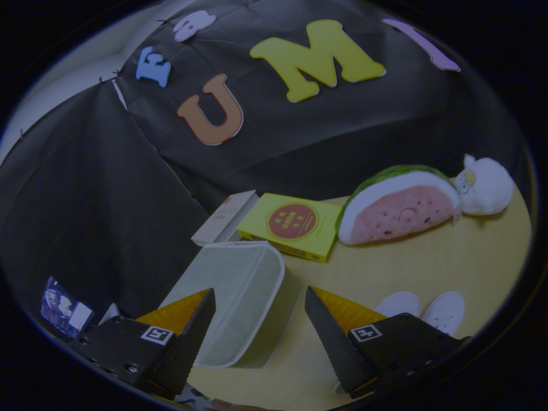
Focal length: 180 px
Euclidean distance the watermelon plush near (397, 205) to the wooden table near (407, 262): 135 millimetres
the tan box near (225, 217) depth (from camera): 578 millimetres
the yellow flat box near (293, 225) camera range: 454 millimetres
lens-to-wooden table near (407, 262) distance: 278 millimetres
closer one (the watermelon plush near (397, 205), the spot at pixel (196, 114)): The watermelon plush near (397, 205)
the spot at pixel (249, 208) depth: 609 millimetres
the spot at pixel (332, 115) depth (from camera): 485 millimetres
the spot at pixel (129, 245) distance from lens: 697 millimetres
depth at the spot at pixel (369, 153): 523 millimetres
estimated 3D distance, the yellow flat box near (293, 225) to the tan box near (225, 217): 239 millimetres
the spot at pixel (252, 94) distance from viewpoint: 514 millimetres
